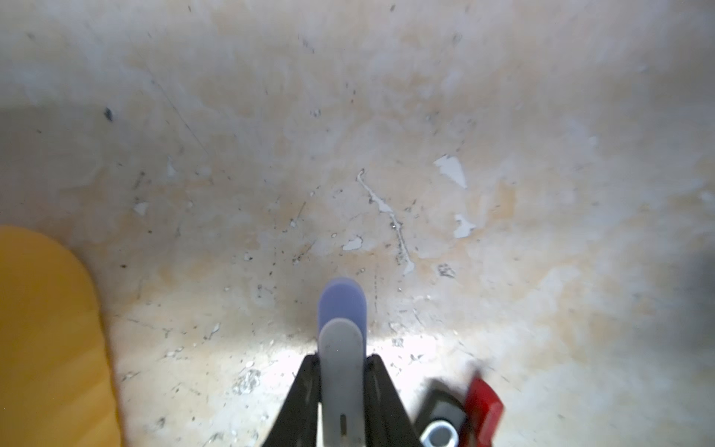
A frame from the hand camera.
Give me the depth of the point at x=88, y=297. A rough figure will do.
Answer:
0.12 meters
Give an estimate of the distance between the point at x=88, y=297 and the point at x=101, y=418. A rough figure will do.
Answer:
0.05 meters
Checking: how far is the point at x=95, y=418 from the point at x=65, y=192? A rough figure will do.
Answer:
0.10 meters
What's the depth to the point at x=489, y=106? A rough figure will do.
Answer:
0.13 meters
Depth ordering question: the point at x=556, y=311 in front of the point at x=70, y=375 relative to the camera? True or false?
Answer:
False
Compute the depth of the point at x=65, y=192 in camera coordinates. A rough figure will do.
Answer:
0.12 meters
